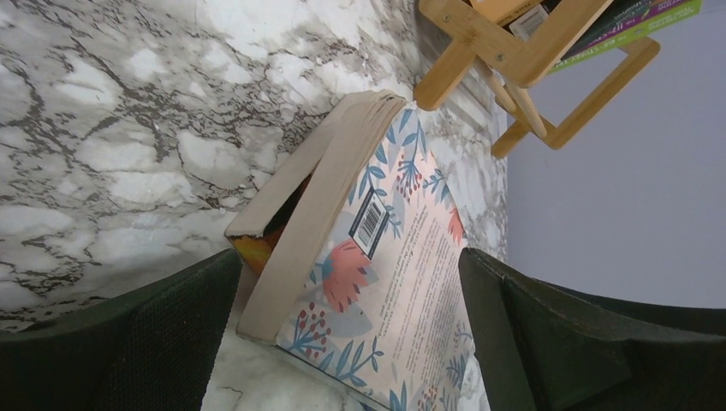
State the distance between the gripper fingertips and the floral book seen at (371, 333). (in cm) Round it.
5 cm.

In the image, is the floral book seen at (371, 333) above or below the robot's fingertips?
Below.

